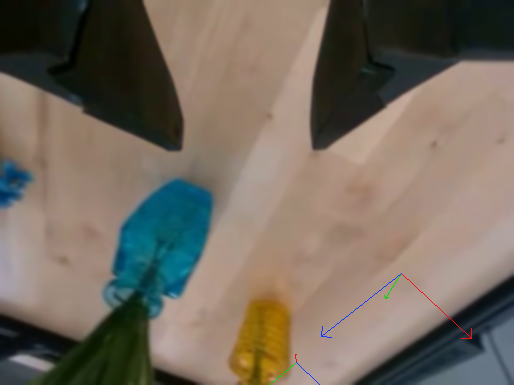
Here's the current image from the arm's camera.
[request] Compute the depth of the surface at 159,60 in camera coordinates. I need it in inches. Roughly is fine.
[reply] 4 inches
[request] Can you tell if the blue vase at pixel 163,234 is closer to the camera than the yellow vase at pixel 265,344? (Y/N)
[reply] Y
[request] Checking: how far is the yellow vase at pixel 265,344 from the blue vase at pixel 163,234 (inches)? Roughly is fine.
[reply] 8 inches
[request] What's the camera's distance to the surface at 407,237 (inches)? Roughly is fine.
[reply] 14 inches
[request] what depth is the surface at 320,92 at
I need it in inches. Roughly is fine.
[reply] 4 inches
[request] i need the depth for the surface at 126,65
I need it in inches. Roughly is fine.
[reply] 3 inches
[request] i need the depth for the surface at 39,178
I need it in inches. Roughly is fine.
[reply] 16 inches
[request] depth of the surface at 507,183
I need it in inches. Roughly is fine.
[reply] 11 inches
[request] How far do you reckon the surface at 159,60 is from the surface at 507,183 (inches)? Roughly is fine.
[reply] 13 inches
